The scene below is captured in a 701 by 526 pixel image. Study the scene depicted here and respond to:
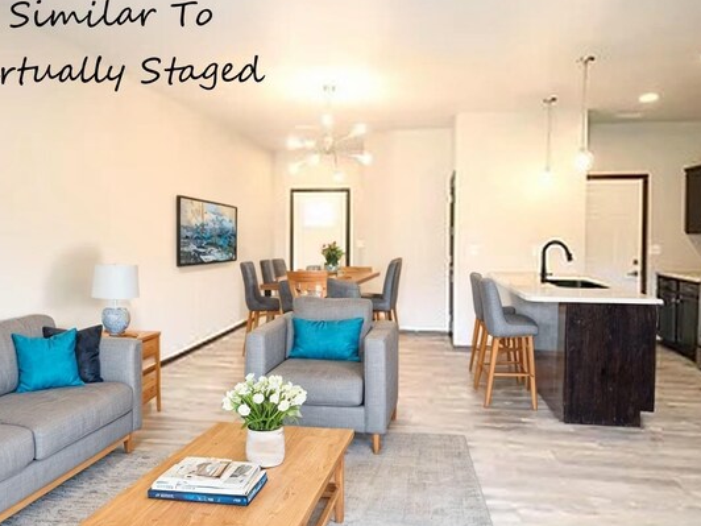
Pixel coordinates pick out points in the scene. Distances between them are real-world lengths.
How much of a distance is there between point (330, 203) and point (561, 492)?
6.52 metres

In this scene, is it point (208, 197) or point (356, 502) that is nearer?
point (356, 502)

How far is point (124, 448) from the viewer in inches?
133

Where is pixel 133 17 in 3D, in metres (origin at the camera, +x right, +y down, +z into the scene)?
(-1.38, -1.56, 3.53)

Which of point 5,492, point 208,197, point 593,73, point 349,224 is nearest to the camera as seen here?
point 5,492

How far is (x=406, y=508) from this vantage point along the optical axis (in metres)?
2.69

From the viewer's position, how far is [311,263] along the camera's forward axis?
906cm

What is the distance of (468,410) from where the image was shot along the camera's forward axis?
4226 millimetres

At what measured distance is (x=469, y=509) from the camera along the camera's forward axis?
2.68 meters

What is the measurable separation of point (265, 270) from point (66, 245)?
3.37m

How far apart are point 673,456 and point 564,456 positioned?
0.65m

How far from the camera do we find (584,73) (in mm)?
4719

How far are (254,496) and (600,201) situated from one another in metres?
6.29

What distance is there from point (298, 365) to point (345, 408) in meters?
0.45

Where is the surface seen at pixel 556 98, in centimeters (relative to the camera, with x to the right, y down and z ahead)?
(207, -165, 561)

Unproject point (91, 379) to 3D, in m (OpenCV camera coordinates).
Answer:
(-1.50, 0.67, 3.26)

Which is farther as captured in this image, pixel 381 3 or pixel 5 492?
pixel 381 3

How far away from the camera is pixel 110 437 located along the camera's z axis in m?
3.12

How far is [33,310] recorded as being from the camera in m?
3.71

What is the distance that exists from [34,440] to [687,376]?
5.34 meters

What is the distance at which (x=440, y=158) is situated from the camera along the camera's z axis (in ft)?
24.5

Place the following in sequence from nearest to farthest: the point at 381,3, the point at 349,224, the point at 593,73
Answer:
the point at 381,3 → the point at 593,73 → the point at 349,224

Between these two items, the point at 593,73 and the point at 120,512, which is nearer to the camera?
the point at 120,512
